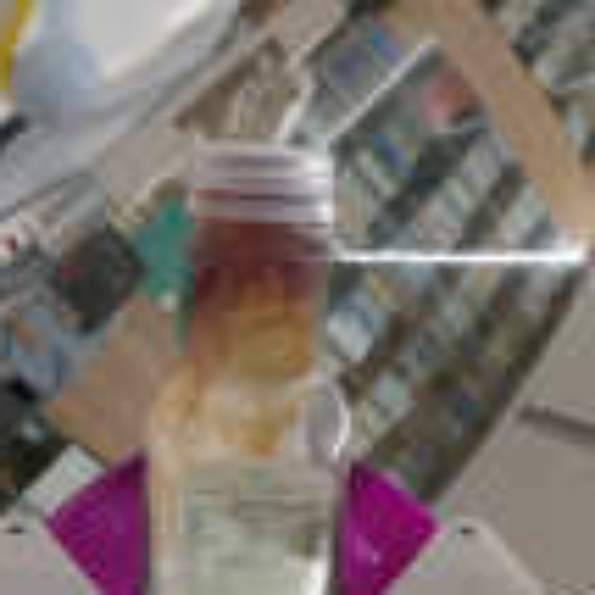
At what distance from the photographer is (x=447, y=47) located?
2.66m

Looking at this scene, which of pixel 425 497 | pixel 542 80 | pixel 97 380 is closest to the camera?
pixel 97 380

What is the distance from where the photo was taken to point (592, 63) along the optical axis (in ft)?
11.07

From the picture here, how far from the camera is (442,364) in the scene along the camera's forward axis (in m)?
2.81

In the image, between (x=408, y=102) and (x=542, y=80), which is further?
(x=542, y=80)

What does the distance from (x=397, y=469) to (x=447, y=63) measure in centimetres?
248.8

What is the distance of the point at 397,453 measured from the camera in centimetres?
276.3

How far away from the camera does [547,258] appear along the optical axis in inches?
122.71

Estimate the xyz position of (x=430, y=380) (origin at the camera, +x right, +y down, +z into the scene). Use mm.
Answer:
(798, 497, 2791)

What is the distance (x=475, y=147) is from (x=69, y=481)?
296.3cm

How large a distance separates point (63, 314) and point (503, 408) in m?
3.10

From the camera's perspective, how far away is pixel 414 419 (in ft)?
9.11

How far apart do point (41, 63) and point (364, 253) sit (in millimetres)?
2513

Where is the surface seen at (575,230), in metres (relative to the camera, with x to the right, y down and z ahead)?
(2.136, -0.463, 3.236)

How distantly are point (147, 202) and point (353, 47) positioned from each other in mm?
1423

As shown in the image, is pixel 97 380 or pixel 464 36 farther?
pixel 464 36

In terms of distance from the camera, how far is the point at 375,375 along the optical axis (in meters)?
2.64

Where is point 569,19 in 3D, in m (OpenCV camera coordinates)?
(2.513, -2.356, 3.242)

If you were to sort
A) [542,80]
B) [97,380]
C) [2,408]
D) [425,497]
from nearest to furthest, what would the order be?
[2,408], [97,380], [425,497], [542,80]

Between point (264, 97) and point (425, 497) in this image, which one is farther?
point (425, 497)

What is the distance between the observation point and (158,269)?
217.8cm

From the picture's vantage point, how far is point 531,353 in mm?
3127

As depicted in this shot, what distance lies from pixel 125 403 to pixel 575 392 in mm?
2745
